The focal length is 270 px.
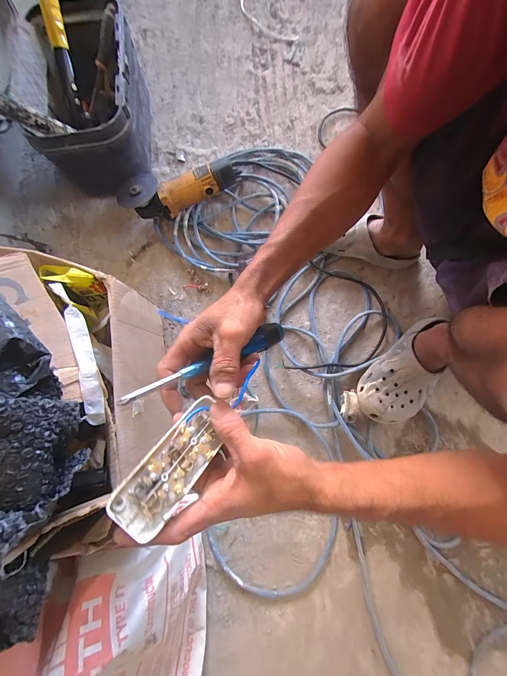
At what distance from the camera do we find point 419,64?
0.703ft

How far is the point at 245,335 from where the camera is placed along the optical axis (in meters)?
0.255

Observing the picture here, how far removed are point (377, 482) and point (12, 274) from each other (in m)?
0.488

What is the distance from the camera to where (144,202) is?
56.8 cm

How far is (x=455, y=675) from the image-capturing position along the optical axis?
1.539 feet

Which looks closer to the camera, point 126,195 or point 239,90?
point 126,195

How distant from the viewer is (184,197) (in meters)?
0.595

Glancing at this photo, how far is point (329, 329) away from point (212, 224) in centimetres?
36.5

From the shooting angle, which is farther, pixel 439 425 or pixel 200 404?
pixel 439 425

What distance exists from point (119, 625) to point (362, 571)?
1.364ft

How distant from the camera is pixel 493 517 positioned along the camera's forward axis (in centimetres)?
23.5

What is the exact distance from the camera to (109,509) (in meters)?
0.196

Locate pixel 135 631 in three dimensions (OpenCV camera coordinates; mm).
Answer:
(-157, 391, 368)

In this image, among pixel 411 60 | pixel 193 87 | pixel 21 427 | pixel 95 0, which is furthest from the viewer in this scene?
pixel 193 87

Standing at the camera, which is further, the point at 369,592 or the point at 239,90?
the point at 239,90

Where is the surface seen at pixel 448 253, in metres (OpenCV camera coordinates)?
(0.303, -0.132, 0.421)

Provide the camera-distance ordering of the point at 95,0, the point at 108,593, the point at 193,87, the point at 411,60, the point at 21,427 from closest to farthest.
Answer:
the point at 411,60, the point at 21,427, the point at 108,593, the point at 95,0, the point at 193,87

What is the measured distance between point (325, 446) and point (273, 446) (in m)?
0.365

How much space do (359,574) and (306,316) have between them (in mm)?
503

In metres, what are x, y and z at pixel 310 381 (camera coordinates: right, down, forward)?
(0.121, 0.092, 0.579)

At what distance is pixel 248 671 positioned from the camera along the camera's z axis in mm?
477

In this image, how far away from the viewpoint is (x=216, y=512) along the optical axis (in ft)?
0.705

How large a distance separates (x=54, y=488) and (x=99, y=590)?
221 millimetres
